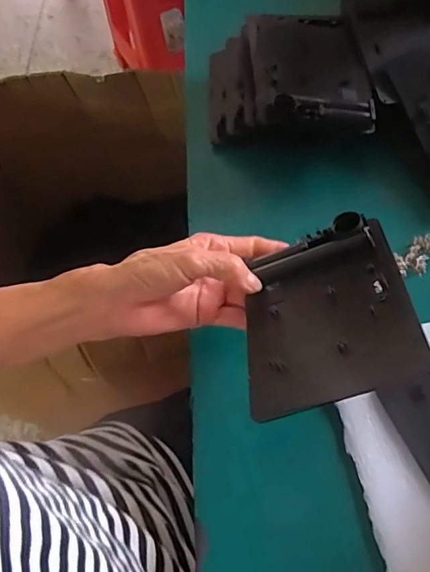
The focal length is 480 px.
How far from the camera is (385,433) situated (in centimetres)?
36.3

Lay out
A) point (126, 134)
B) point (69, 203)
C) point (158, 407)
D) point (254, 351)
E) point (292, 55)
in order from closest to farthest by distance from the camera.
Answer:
point (254, 351) → point (292, 55) → point (158, 407) → point (126, 134) → point (69, 203)

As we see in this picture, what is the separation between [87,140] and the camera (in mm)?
937

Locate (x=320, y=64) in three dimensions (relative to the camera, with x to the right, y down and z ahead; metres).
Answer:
(0.107, -0.226, 0.449)

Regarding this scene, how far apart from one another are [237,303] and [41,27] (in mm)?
1834

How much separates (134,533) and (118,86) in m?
0.655

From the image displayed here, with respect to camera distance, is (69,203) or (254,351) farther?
(69,203)

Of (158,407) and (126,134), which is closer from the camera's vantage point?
(158,407)

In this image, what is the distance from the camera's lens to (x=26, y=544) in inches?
10.57

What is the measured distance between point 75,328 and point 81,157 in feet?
2.357

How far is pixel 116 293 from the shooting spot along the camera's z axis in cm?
34.0

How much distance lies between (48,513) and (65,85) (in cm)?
69.4

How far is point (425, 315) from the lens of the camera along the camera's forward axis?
15.62 inches

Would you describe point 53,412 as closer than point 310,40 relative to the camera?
No

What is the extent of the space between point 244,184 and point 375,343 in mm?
267

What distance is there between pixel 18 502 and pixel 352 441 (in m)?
0.217

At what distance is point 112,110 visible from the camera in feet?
2.777

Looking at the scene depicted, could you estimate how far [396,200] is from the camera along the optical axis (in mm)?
436

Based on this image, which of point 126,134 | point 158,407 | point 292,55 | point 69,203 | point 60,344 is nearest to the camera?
point 60,344

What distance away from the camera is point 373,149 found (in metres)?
0.439

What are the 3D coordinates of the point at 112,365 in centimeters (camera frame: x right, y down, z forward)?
(-12.5, 9.4, 64.8)

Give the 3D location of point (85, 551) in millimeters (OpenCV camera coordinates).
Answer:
(-69, 143, 303)

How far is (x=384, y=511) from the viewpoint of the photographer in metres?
0.345
